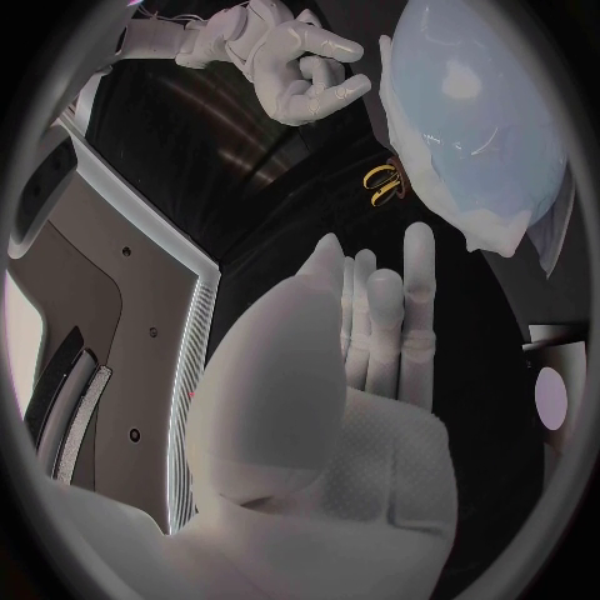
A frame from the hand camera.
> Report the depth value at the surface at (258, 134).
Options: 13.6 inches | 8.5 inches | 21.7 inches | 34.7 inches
34.7 inches
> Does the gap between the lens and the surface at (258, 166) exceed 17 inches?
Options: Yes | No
Yes
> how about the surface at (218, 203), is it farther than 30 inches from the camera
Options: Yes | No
Yes
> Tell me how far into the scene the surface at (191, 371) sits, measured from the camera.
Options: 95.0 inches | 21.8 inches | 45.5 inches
45.5 inches
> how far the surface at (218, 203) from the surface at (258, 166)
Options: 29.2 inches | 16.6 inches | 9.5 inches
16.6 inches
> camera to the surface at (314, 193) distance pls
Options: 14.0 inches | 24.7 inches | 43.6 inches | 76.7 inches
43.6 inches
